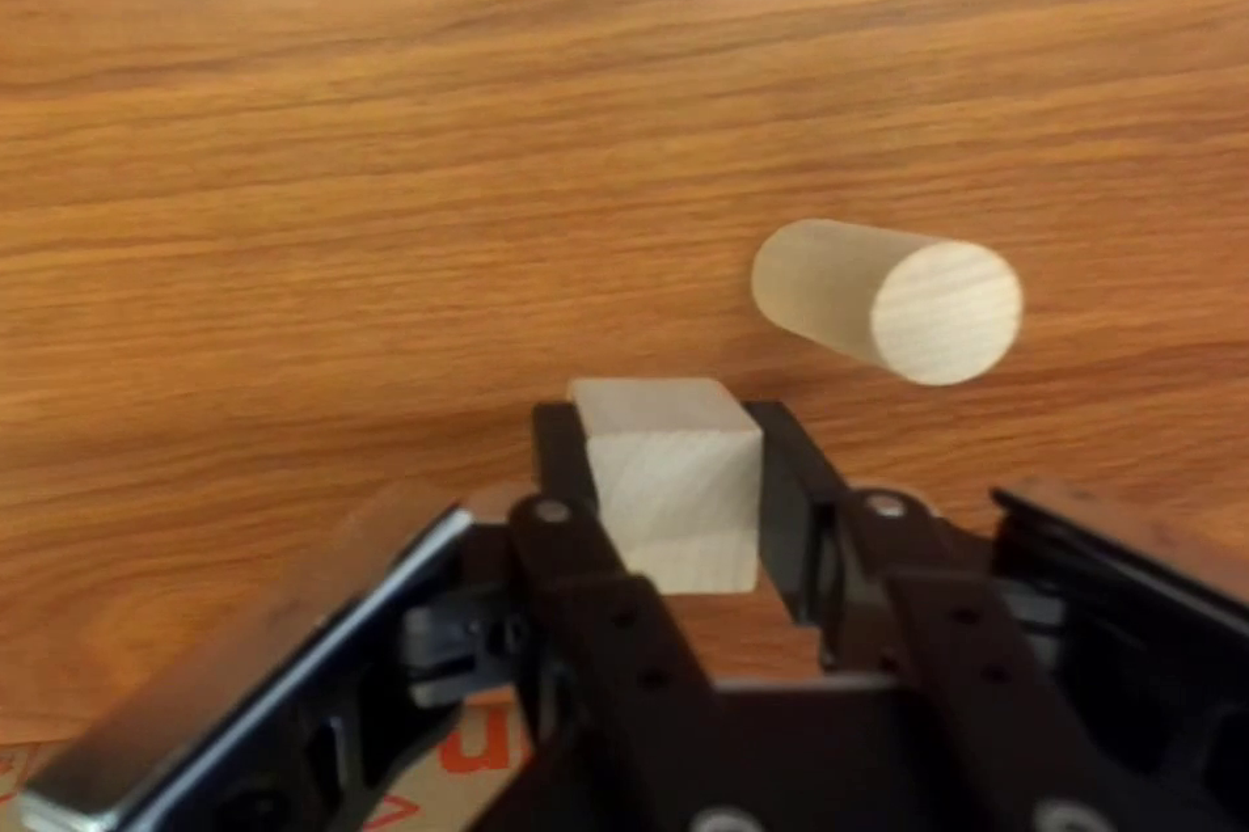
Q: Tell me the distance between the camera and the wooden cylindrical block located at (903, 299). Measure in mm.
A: Its depth is about 200mm.
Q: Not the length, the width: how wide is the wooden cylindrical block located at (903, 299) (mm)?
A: It measures about 30mm.
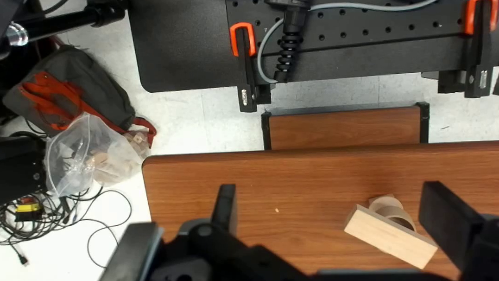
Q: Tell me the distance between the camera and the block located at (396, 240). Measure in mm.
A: Its depth is about 352mm.
